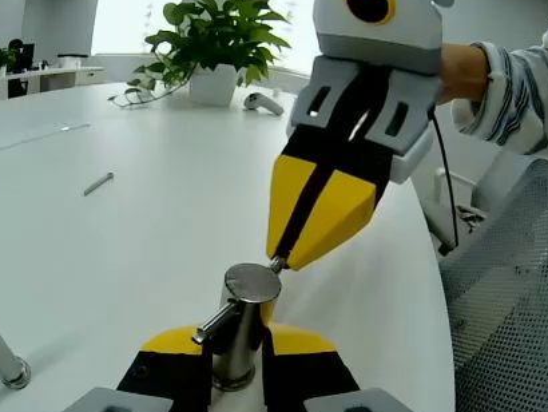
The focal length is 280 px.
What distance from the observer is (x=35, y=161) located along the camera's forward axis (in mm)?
258

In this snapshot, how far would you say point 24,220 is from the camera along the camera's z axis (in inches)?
6.58

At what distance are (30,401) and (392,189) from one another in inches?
19.60

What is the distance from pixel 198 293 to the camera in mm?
164

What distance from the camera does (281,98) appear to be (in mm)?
1340

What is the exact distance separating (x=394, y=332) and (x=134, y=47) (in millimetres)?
3664

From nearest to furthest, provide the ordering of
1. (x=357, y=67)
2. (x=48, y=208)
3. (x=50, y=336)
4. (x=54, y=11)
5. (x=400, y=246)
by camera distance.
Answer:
1. (x=50, y=336)
2. (x=357, y=67)
3. (x=48, y=208)
4. (x=400, y=246)
5. (x=54, y=11)

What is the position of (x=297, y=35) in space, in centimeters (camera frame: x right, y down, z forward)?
(24.6, -144.2, 209.8)

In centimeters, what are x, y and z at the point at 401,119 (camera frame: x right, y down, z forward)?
(6.9, -4.5, 13.5)

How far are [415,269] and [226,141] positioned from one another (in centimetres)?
35.8

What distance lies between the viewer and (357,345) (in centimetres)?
15.4

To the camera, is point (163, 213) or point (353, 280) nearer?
point (353, 280)

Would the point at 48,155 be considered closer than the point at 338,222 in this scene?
No

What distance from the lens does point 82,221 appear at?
192 mm

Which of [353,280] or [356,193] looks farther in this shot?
[353,280]

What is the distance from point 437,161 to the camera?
2.103 m

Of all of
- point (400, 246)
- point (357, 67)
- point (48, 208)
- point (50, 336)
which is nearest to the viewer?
point (50, 336)

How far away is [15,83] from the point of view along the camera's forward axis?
203.4 cm

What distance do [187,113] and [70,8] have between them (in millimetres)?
4467

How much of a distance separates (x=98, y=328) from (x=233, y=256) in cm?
11.0

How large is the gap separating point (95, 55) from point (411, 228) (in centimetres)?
408.2

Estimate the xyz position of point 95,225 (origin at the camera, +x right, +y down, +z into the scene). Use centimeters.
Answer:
(-14.0, 1.6, 19.2)

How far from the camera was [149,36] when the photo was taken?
0.641 m
